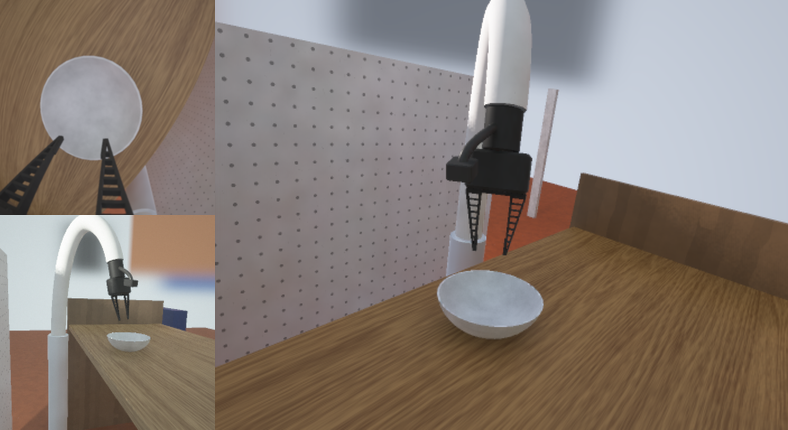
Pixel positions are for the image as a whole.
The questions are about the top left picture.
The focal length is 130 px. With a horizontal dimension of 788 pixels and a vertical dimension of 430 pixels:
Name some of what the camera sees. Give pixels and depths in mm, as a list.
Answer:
- bowl (91, 106): 243 mm

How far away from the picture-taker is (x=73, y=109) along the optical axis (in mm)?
248

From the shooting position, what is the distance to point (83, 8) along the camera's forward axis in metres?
0.215

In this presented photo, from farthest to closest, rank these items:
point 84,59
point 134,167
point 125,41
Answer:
point 134,167, point 125,41, point 84,59

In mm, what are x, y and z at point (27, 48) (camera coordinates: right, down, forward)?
(-189, -135, 244)

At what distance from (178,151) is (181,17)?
0.711 m

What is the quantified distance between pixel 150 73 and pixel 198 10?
0.203m

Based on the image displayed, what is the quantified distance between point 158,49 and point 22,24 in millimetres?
334

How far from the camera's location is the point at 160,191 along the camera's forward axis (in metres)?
0.604

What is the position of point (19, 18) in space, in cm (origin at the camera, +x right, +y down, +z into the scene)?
(-24.2, -23.2, 23.4)

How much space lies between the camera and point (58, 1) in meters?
0.217

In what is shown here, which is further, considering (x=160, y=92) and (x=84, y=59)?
(x=160, y=92)

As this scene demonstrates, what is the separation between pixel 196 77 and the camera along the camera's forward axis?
211 millimetres

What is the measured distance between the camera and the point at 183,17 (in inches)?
7.55

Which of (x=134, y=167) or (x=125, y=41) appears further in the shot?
(x=134, y=167)

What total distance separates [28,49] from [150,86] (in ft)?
0.927

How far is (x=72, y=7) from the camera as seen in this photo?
0.711ft

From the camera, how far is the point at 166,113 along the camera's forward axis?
231 millimetres
